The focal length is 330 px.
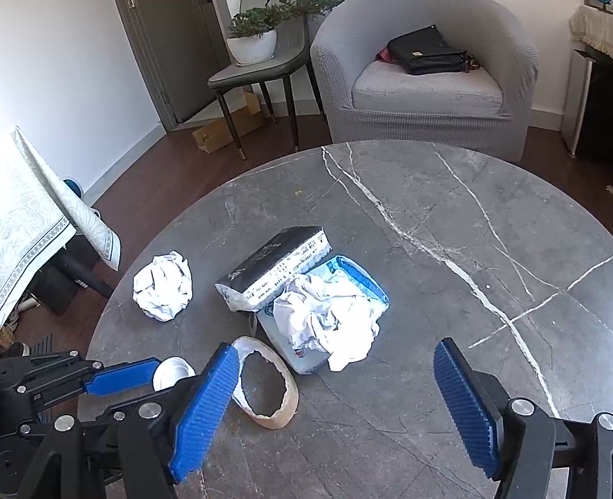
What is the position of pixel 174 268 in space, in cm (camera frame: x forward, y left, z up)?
(24.0, 10.4, -1.4)

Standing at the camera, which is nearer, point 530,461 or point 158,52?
point 530,461

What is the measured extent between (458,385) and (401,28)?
1.419 m

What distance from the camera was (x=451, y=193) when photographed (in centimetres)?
27.1

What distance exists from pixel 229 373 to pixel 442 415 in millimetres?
121

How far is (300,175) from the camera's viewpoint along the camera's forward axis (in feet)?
1.120

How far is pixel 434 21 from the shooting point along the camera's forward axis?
1017 millimetres

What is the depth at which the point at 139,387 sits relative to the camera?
20.2 cm

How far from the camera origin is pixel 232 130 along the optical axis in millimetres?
1422

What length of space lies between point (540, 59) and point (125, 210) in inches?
86.08

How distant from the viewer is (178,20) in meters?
1.894

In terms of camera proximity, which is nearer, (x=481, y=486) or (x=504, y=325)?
(x=481, y=486)

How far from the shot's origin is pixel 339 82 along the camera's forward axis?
90.4 centimetres

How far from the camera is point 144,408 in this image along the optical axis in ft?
0.238

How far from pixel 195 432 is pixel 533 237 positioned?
10.34 inches

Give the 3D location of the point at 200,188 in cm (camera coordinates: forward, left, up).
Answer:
(144.5, 50.0, 28.7)

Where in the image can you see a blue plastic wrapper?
[363,279]

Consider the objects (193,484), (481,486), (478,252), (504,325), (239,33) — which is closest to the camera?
(481,486)
